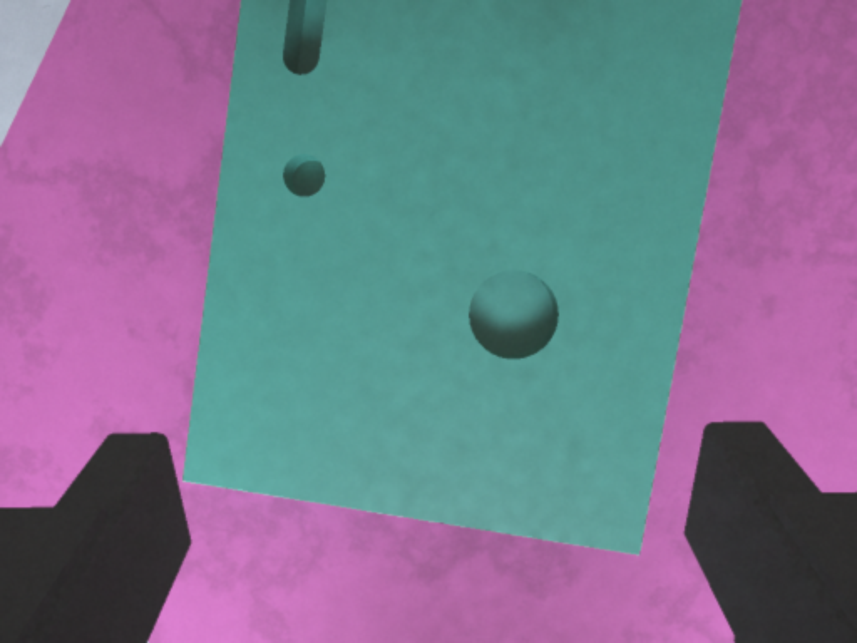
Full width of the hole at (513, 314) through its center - 0.03 m
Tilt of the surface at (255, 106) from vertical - 90°
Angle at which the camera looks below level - 85°
